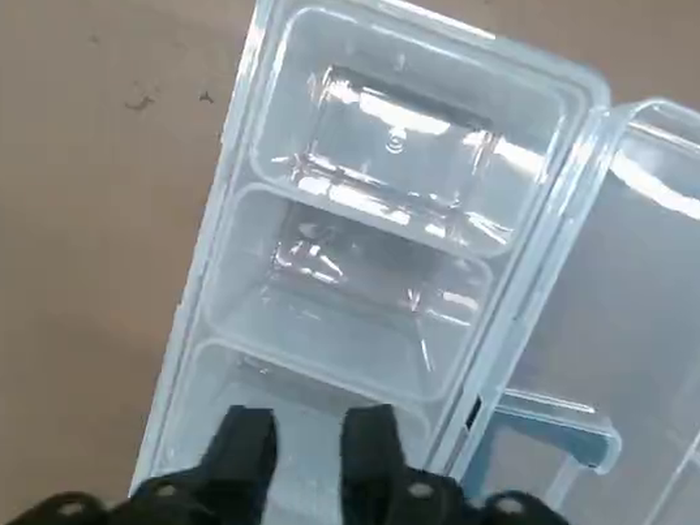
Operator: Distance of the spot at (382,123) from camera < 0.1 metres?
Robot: No
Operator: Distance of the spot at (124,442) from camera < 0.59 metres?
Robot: Yes
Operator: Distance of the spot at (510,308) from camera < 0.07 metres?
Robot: No
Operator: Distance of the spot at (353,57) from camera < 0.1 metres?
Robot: No
